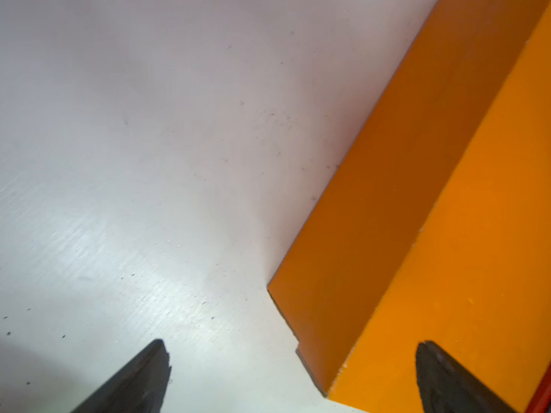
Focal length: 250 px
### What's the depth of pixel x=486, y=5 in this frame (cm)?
~18.9 cm

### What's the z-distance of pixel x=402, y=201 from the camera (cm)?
~16.2 cm

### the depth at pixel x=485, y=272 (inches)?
~6.6 in

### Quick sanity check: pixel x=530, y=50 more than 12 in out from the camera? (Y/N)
N

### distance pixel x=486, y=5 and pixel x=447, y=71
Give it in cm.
~5.7 cm

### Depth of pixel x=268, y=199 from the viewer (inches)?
~8.9 in

